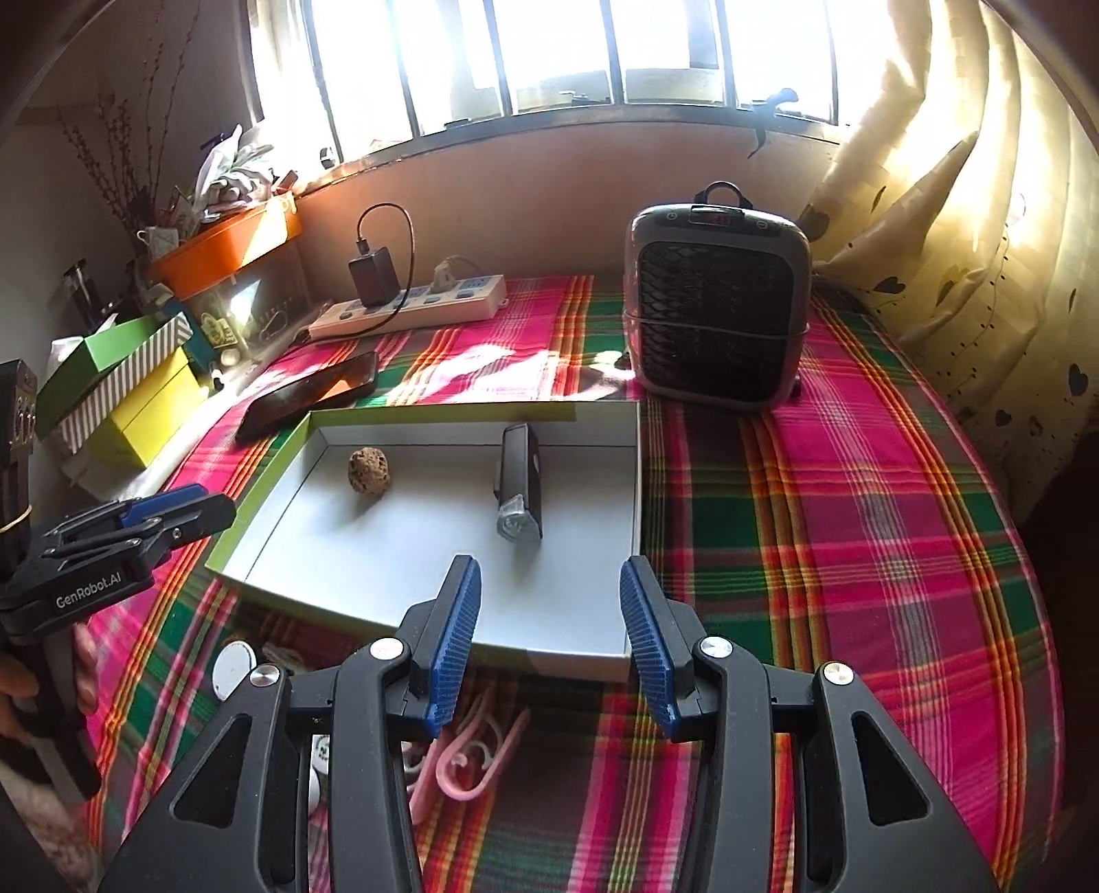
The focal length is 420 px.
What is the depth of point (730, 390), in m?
0.25
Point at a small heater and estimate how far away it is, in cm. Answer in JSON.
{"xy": [718, 302], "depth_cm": 22.0}
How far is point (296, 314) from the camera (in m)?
0.58
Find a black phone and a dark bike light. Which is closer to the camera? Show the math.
Black phone: pixel (309, 395), depth ~ 35.7 cm
Dark bike light: pixel (519, 492), depth ~ 21.0 cm
Depths: 21.0 < 35.7
Closer to the camera: dark bike light
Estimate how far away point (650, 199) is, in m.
0.44
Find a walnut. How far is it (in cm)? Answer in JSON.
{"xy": [369, 469], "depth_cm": 24.3}
